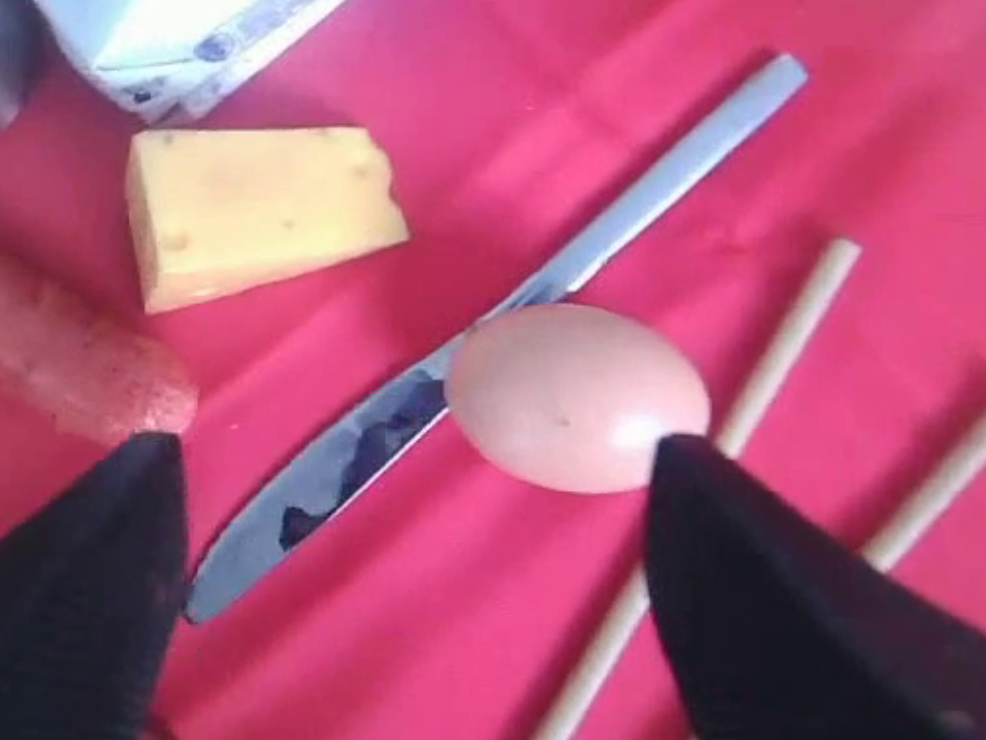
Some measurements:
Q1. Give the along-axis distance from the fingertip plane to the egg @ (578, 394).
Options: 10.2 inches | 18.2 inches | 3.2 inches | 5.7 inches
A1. 3.2 inches

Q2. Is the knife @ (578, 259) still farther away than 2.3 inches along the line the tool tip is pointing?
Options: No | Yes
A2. Yes

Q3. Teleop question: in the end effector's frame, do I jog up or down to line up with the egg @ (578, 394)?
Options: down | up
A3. down

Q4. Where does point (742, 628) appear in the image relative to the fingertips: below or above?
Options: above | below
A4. below

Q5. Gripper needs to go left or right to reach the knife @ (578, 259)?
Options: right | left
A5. right

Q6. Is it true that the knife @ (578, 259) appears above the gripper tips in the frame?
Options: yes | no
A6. yes

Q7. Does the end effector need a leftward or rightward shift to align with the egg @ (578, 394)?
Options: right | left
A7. right

